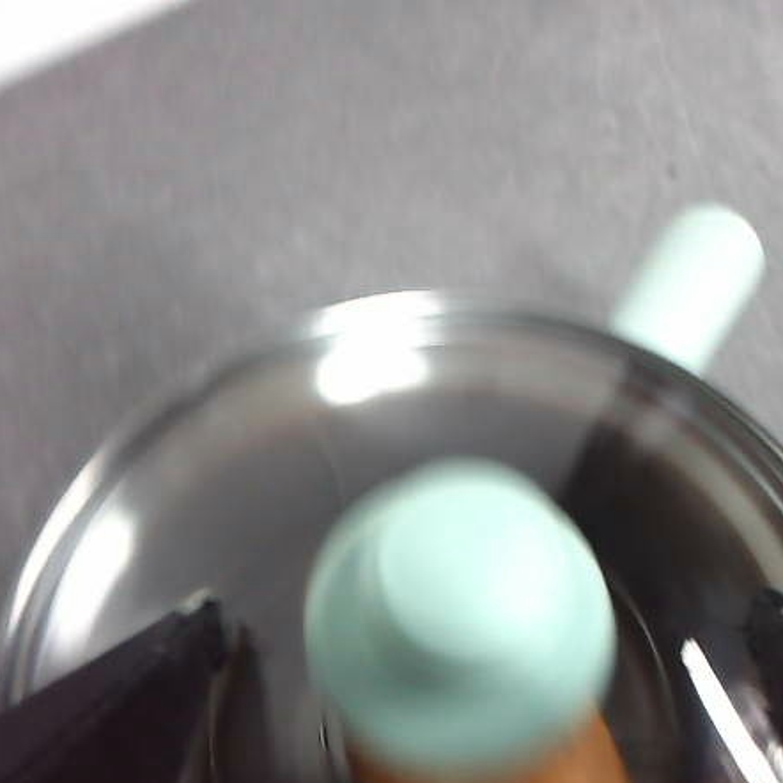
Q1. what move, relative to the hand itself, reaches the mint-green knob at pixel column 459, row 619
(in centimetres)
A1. The hand-frame displacement from the fingertips to the mint-green knob at pixel column 459, row 619 is 0.5 cm left, 0.9 cm up and 1.3 cm back.

